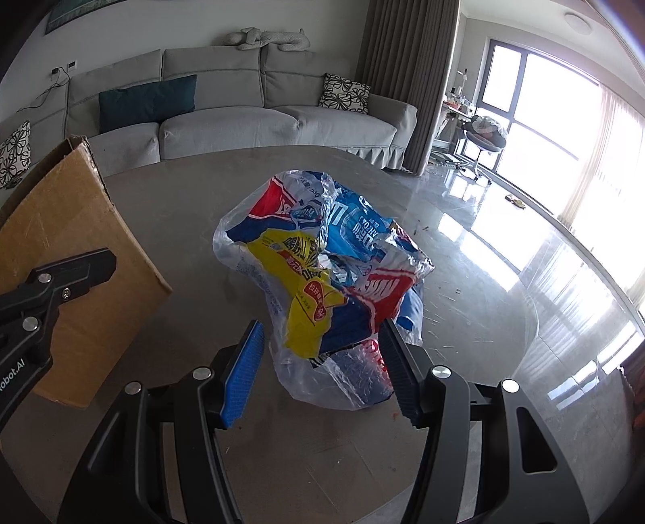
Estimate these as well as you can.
Of the spot at (479,94) and the spot at (196,188), which is a longer way from the camera? spot at (479,94)
Measure the spot at (228,304) to the crumpled plastic wrapper at (323,274), straight line. Use millimetres. Digits only. 122
At what distance from the camera does the crumpled plastic wrapper at (323,274) appear? Use millimetres. Digits only. 134
What depth would a depth sensor at the camera report for the spot at (490,244)? Use millimetres. Digits only. 1286
Is the separation between the spot at (144,238) and the camera under 380 mm? yes
The spot at (221,378) vs the spot at (467,128): is the first one nearer the camera? yes
So how far away from us is the spot at (228,304) in this picture? Use millimetres. Digits only. 214
